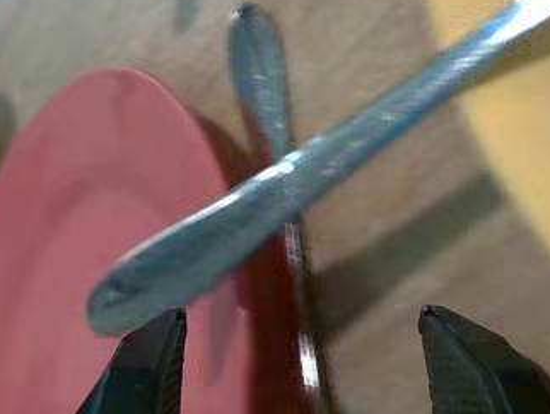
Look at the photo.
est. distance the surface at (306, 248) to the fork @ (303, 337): 1.8 cm
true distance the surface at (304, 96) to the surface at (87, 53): 13.3 cm
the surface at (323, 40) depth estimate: 15.2 cm
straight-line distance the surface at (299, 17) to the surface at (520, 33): 6.6 cm
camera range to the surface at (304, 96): 15.5 cm
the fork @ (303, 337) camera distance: 13.4 cm
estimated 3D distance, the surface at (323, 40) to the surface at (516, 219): 6.6 cm
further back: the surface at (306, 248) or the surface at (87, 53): the surface at (87, 53)
